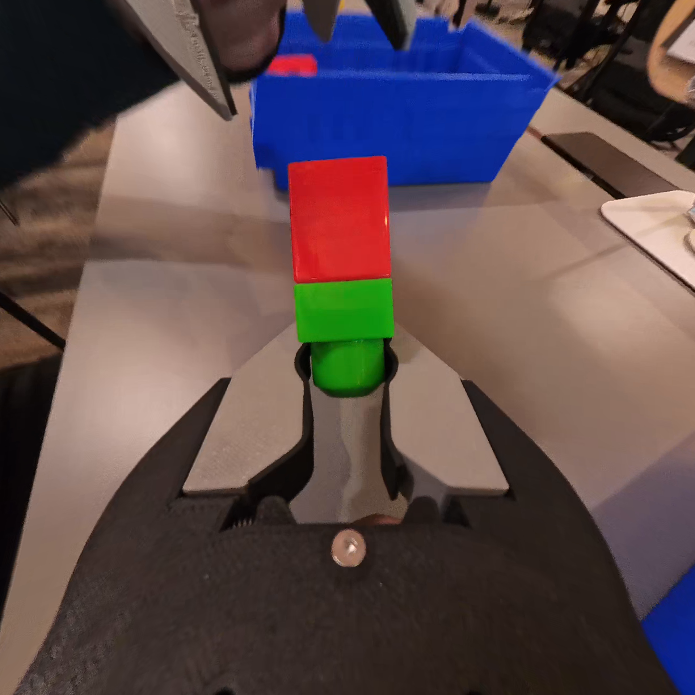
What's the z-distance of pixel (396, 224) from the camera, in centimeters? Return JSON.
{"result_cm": 30.8}
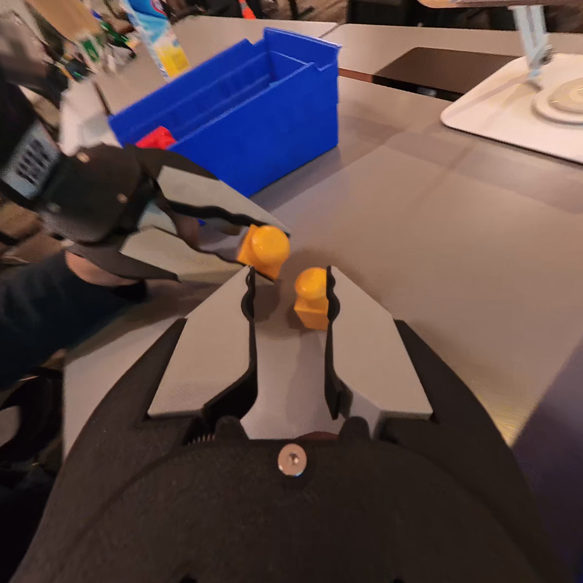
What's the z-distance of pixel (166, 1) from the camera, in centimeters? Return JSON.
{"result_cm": 359.4}
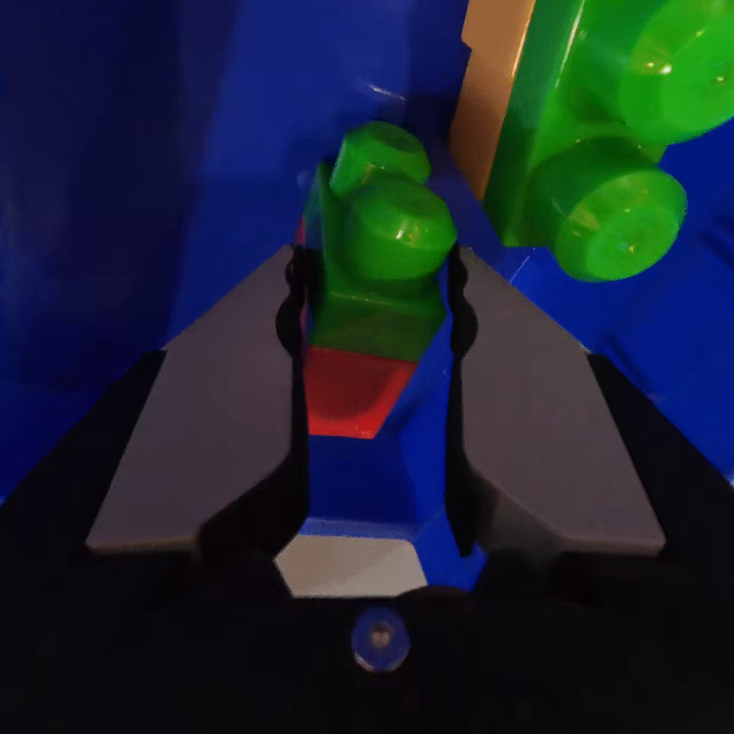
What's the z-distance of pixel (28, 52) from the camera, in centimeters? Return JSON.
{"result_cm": 12.4}
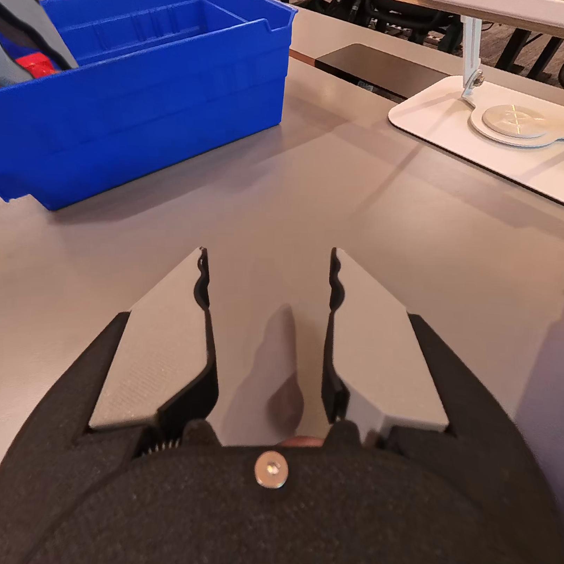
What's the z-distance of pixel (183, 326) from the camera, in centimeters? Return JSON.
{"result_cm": 8.4}
